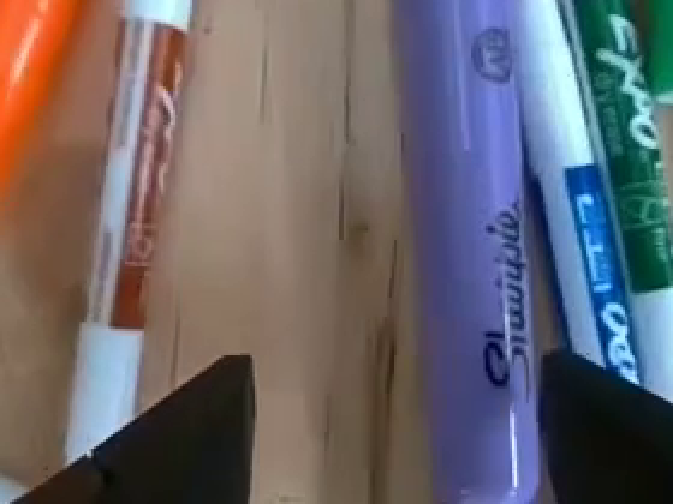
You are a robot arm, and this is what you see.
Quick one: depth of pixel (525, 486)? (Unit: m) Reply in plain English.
From the lens, pixel (525, 486) is about 0.114 meters away.
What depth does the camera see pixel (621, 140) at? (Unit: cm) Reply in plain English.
Seen from the camera, pixel (621, 140) lies at a depth of 12.1 centimeters.
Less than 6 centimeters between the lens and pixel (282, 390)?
No.
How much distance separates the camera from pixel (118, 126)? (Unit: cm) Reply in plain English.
In camera coordinates, pixel (118, 126) has a depth of 12.0 centimeters.
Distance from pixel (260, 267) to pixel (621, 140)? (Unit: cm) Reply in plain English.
Straight-line distance, pixel (621, 140) to pixel (260, 267): 6.0 centimeters.
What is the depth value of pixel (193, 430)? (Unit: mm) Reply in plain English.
Pixel (193, 430) sits 79 millimeters from the camera.
